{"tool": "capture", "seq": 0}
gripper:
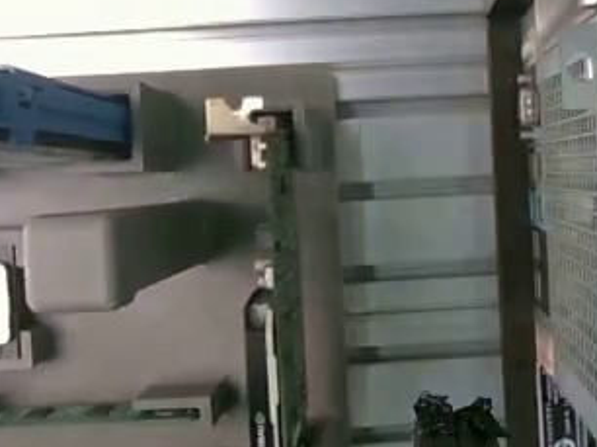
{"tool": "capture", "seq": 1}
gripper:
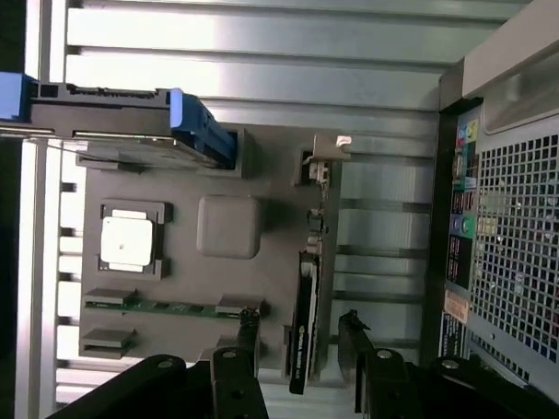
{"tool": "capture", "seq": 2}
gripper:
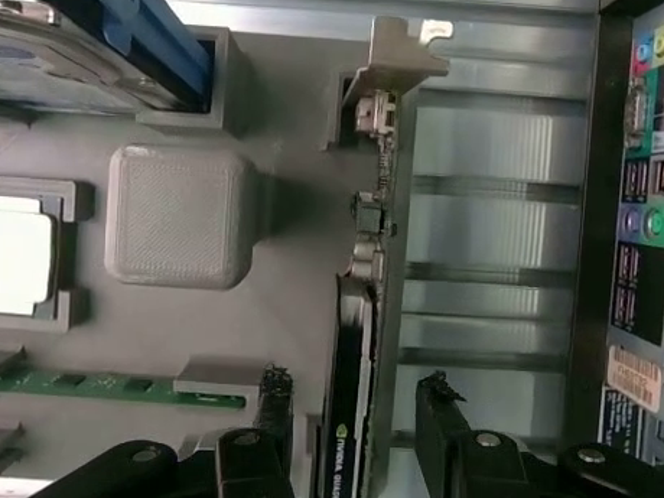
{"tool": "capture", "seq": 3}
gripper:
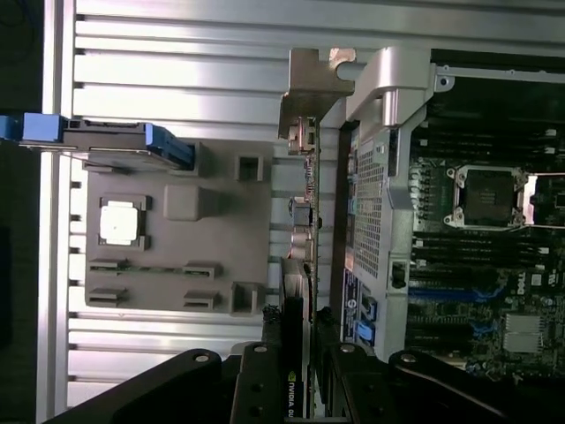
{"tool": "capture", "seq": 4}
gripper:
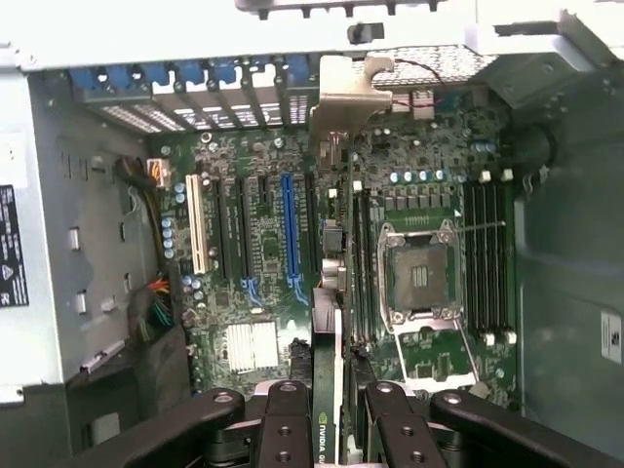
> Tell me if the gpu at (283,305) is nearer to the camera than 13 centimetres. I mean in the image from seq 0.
No
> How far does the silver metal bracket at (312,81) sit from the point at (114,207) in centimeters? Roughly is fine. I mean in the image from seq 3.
35
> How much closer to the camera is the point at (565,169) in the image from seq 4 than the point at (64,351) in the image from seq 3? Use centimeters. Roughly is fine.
15
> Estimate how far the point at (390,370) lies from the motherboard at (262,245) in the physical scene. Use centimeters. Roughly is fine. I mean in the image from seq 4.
17
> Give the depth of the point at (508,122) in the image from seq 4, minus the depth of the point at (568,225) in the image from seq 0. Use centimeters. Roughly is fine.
8
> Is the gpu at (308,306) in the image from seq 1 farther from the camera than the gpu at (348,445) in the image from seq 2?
Yes
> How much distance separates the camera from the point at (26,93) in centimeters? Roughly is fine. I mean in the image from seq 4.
19
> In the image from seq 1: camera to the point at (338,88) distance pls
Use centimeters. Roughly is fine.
31
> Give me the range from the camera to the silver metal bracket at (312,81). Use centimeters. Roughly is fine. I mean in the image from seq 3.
12
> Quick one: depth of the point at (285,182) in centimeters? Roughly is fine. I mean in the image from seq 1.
31
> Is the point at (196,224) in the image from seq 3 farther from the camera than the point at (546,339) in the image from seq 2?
Yes
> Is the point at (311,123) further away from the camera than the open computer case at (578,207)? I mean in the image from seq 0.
Yes
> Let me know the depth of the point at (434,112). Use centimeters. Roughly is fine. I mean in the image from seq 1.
31
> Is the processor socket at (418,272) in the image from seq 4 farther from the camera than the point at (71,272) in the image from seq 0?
Yes
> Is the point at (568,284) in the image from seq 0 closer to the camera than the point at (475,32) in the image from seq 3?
Yes
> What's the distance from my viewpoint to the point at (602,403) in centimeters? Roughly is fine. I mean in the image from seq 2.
25
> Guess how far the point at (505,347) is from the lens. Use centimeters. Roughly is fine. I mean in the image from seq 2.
27
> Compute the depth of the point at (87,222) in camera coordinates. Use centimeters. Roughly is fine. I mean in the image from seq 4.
24
